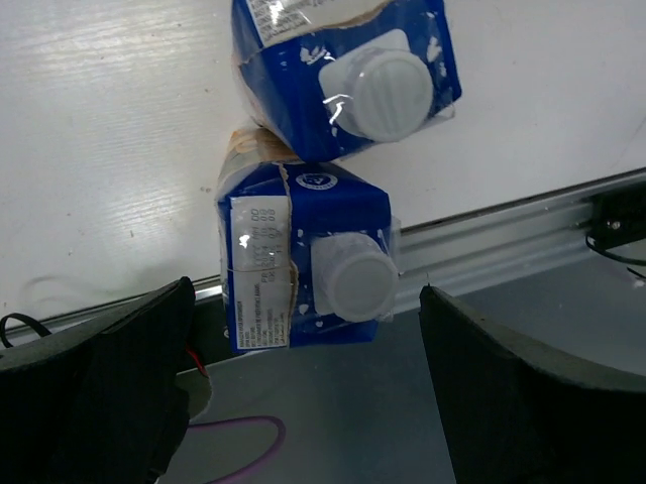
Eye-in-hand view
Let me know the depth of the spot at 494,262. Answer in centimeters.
44.5 cm
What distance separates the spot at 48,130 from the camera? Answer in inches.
12.4 in
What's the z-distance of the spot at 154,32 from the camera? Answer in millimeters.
305 mm
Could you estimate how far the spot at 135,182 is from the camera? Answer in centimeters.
34.2 cm
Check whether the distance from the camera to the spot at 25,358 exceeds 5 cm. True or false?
True
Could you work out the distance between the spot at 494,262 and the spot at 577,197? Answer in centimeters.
11.7 cm
